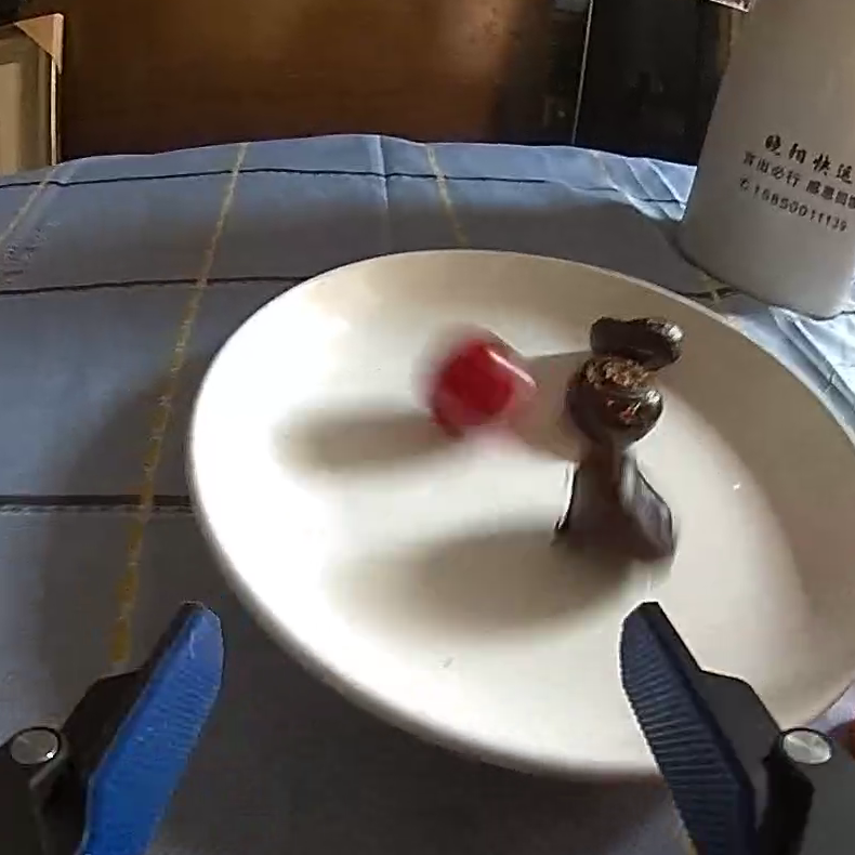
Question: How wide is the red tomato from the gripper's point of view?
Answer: Approximately 1.5 inches

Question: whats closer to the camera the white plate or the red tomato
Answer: The white plate

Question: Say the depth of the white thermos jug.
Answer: Approximately 12.6 inches

